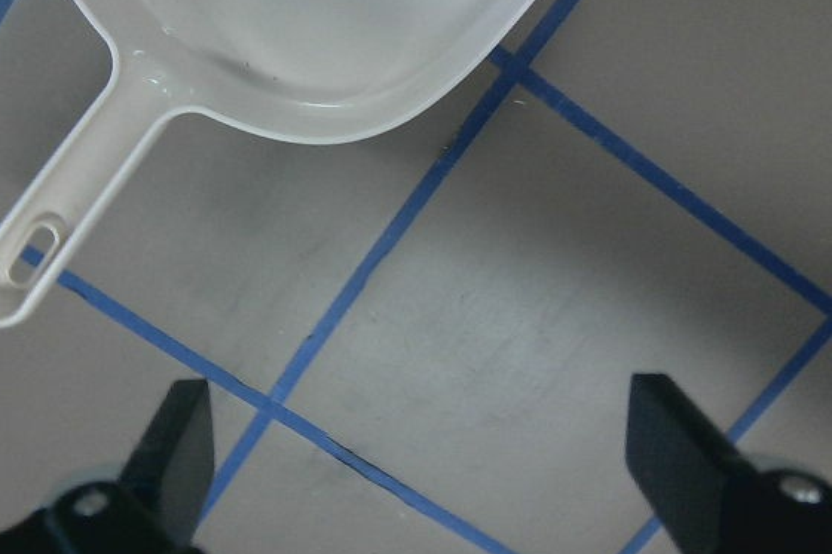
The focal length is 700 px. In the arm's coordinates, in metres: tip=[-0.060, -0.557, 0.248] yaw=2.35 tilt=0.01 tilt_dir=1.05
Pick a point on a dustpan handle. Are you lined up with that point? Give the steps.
Dustpan handle: at (54, 216)
Spot straight below the gripper: (397, 195)
Gap right in the image ~ -0.151 m
Gap up in the image ~ 0.009 m, ignoring height (the point only appears below the landing spot because of the viewpoint)
Image right, in the arm's axes = (cos(yaw), sin(yaw)) = (cos(2.35), sin(2.35)) = (-0.703, 0.711)
Image up, in the arm's axes = (-sin(yaw), cos(yaw)) = (-0.711, -0.703)
Move = gap right * image right + gap up * image up = -0.151 * (-0.703, 0.711) + 0.009 * (-0.711, -0.703) = (0.100, -0.114) m
Goal = tip + move = (-0.060, -0.557) + (0.100, -0.114) = (0.040, -0.671) m
Length of the move = sqrt(0.100**2 + (-0.114)**2) = 0.152 m
Lined up (within 0.02 m)? 0.152 >= 0.02, so no
